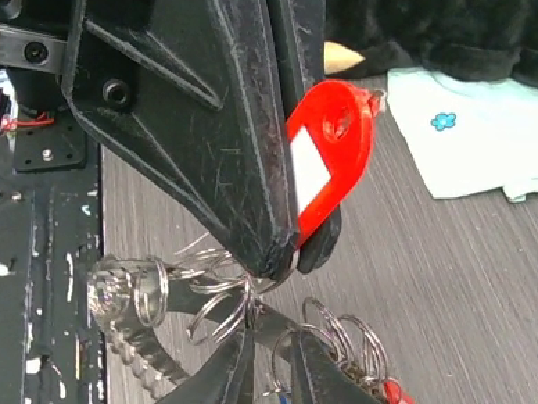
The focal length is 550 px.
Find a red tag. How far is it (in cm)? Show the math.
Position in the image: (329, 158)
Endpoints: (308, 239), (340, 80)
Span in the image = sqrt((340 - 308)^2 + (239 - 80)^2) = 162 px
True span: about 3.1 cm
Depth = focal length * true span / span in the image = 550 * 3.1 / 162 = 10.5 cm
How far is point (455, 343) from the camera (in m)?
0.449
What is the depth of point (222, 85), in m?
0.114
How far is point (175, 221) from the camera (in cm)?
51.0
